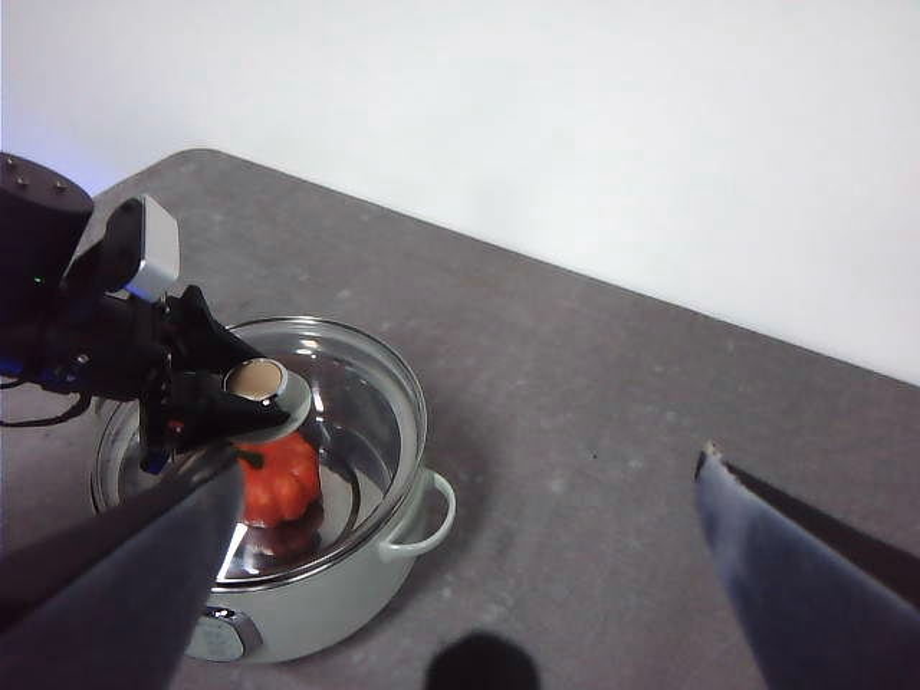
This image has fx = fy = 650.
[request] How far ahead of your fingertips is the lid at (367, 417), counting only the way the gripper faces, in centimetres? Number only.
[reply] 38.8
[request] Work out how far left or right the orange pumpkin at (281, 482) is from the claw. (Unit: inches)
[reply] left 5.6
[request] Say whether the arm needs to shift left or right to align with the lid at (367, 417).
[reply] left
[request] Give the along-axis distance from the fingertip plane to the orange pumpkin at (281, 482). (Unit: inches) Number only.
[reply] 11.9
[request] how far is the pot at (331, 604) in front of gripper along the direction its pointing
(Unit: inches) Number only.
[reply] 9.4
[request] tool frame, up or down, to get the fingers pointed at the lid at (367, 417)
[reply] down
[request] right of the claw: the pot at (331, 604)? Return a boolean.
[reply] false
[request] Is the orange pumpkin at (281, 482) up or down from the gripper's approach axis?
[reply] down
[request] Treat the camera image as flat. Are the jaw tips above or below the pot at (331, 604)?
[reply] above
